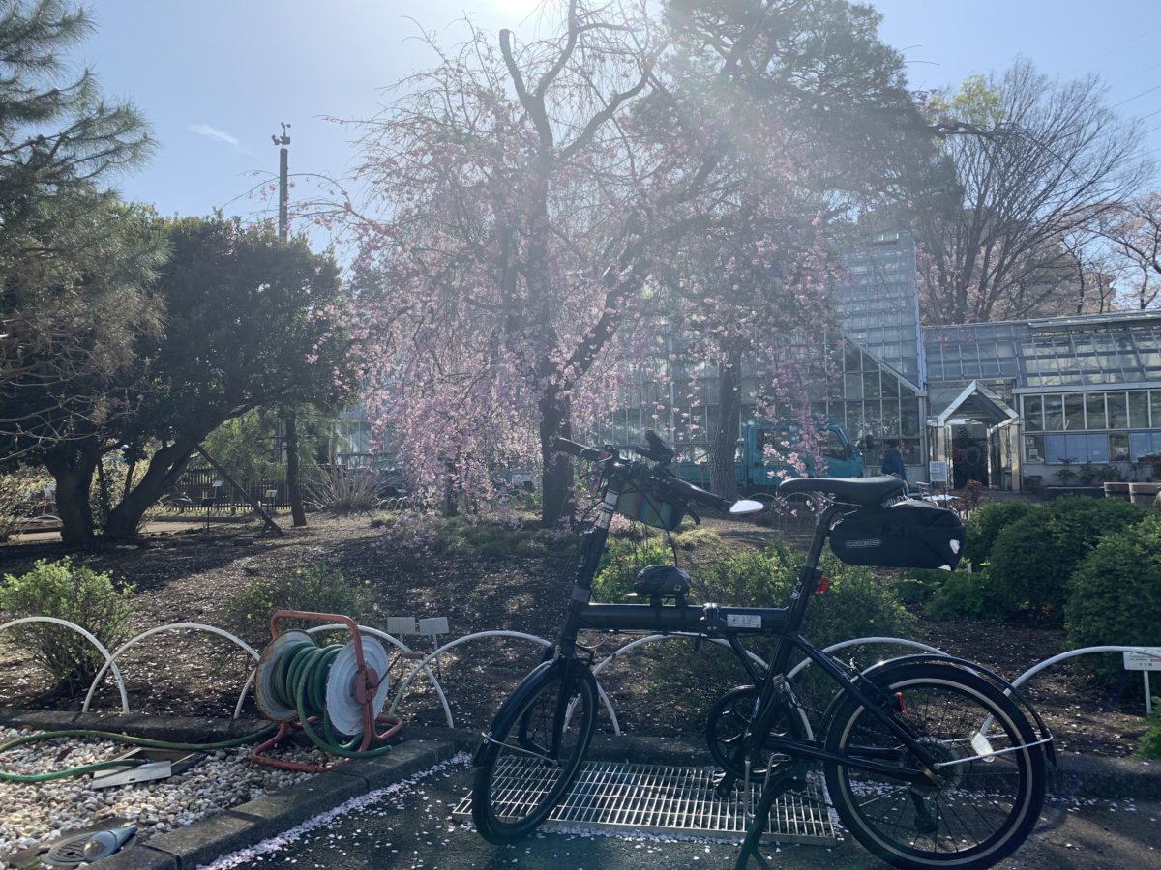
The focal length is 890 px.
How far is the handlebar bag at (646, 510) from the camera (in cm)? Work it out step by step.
Endpoints: (618, 497), (682, 519)
Physical size: about 25.8 cm
Size in the image = sqrt((682 - 618)^2 + (519 - 497)^2) = 68 px
Distance = focal length * physical size / size in the image = 890 * 25.8 / 68 = 337.7 cm
